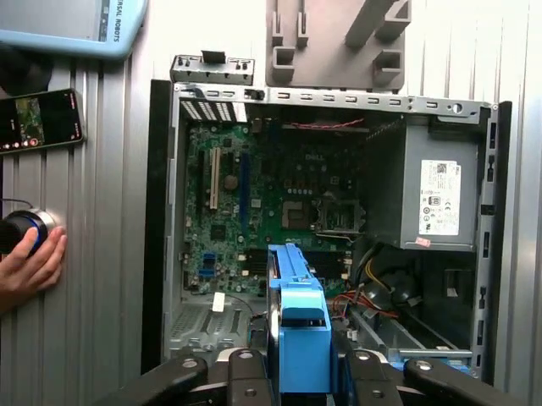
how far away is the round knob at column 19, row 228 from the spot at pixel column 478, row 52
A) 1.137 m
B) 0.708 m
B

How distant is the spot at pixel column 149, row 24 from the spot at pixel column 37, row 13?
A) 0.044 m
B) 0.148 m
C) 0.081 m
D) 0.024 m
B

What distance separates the round knob at column 19, row 228 from the camera?
A) 0.445 m
B) 0.961 m
C) 0.206 m
A

